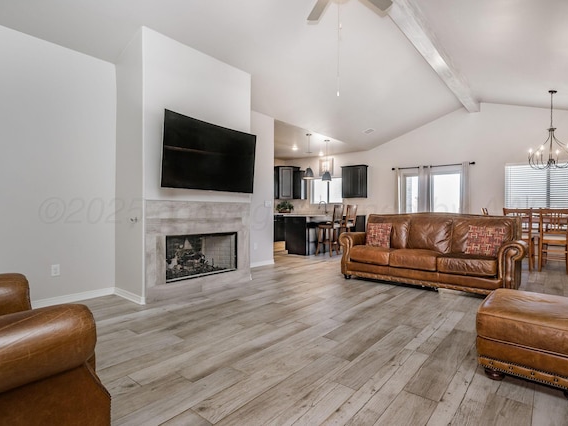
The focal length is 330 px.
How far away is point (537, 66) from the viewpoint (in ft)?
15.2

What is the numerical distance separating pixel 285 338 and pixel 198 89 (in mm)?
3161

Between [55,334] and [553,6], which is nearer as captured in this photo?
[55,334]

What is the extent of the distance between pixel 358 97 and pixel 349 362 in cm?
505

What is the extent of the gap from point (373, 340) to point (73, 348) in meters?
2.08

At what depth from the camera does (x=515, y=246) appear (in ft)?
11.8

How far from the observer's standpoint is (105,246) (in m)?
4.03

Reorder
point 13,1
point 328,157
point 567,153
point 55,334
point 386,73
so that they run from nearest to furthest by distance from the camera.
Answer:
1. point 55,334
2. point 13,1
3. point 386,73
4. point 567,153
5. point 328,157

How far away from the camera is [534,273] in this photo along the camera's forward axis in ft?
17.1

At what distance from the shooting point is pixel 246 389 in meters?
1.88

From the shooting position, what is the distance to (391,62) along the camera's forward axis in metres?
5.15

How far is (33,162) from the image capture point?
3.46m

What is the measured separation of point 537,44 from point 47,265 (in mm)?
6226

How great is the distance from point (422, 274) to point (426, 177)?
15.1ft

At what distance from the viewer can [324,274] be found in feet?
17.0

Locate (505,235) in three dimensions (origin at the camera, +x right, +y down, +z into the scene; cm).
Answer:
(273, 28, 397)

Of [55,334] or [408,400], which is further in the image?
[408,400]

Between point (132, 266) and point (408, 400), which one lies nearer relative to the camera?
point (408, 400)

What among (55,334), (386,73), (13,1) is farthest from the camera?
(386,73)

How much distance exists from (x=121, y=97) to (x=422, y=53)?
4.16 meters

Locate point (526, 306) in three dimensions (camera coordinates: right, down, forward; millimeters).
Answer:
(1500, 578, 1988)

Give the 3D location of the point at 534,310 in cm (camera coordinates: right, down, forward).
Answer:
(149, 58, 191)

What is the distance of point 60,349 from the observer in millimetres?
1053
